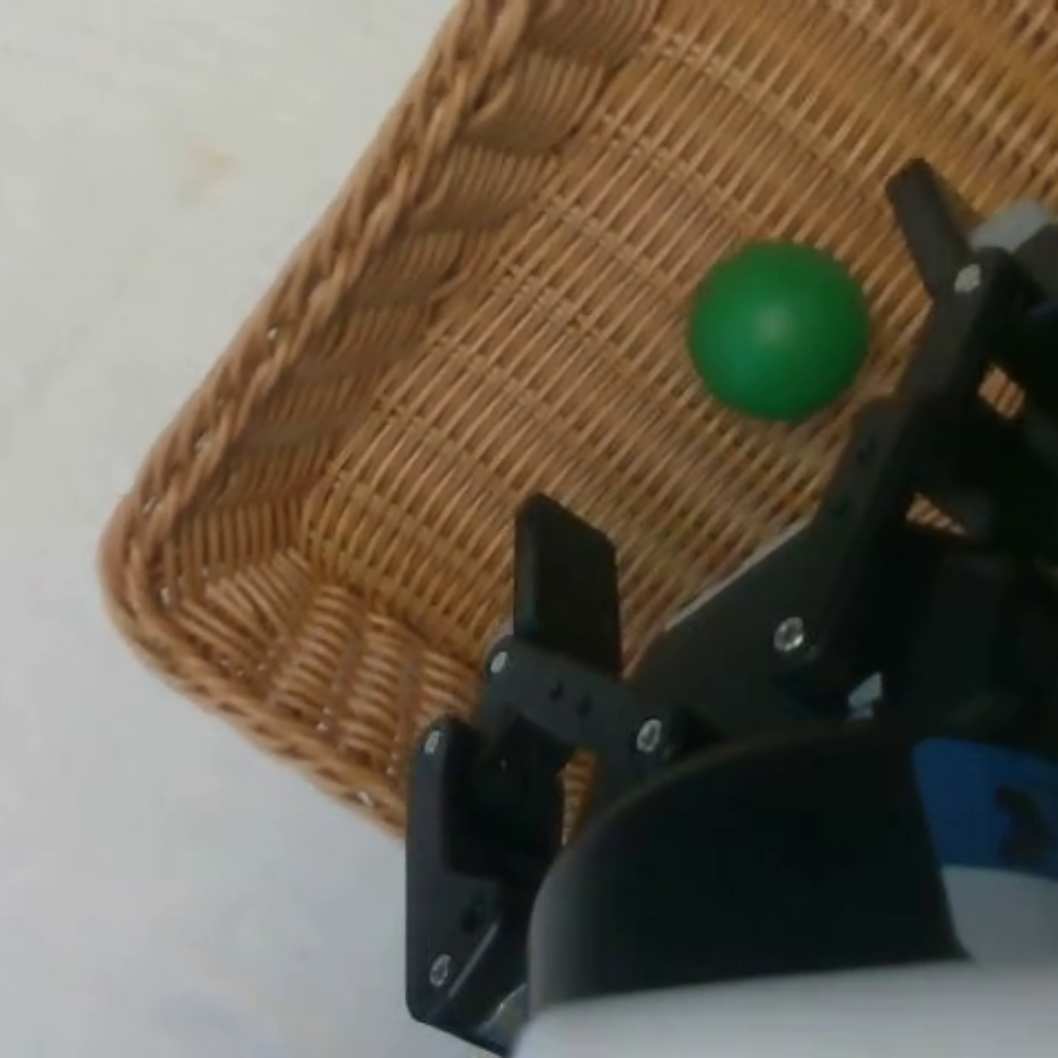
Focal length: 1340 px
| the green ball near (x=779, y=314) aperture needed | 45 mm |
